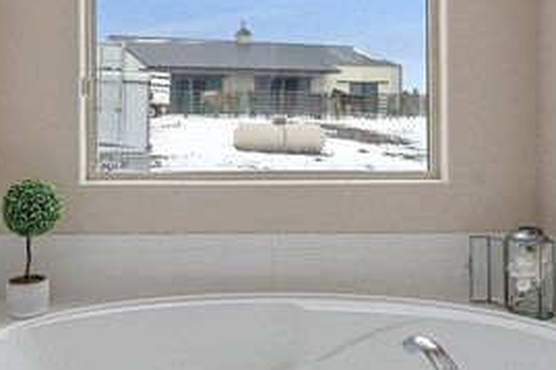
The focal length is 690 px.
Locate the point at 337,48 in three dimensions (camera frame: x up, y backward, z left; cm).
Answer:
(48, -242, -21)

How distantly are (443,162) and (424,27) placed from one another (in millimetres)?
473

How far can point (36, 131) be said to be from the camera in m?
2.20

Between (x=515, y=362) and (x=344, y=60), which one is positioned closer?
(x=515, y=362)

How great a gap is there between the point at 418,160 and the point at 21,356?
143 cm

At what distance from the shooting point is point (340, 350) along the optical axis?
6.98 ft

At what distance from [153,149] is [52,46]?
0.49 m

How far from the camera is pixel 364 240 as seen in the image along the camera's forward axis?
232 centimetres

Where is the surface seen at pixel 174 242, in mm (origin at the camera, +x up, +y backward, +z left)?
(-187, -2274, 346)

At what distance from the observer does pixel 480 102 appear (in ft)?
7.63

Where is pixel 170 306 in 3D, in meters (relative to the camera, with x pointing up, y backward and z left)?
(-0.37, -2.12, 0.33)

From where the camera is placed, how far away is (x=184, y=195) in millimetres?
2279

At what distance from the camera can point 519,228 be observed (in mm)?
2299

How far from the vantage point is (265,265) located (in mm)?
2302

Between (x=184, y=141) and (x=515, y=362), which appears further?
(x=184, y=141)

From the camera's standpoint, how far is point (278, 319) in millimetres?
2157

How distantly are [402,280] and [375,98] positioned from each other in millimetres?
629

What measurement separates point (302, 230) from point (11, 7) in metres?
1.21

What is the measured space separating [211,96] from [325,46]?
0.44 meters

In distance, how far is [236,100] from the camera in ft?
7.95
